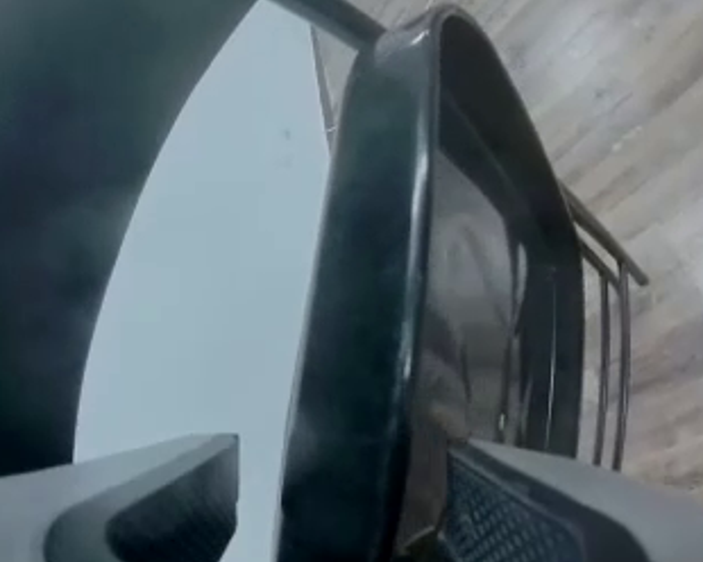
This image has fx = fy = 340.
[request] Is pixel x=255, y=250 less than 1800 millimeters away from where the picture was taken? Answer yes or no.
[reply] yes
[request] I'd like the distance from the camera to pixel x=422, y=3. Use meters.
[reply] 1.423 meters
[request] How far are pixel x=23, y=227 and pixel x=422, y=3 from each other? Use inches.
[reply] 78.0 inches
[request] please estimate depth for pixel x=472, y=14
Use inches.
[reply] 43.4 inches
